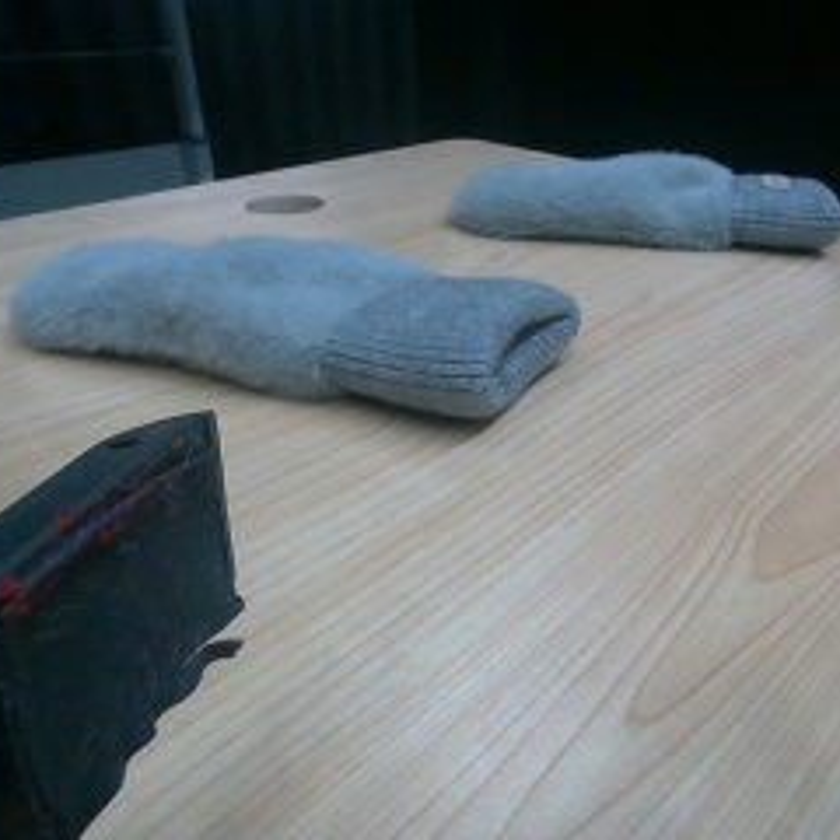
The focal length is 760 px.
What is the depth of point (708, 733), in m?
0.155
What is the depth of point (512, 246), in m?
0.430
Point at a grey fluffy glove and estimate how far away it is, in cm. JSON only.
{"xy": [306, 320], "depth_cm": 26.8}
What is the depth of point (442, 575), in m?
0.194
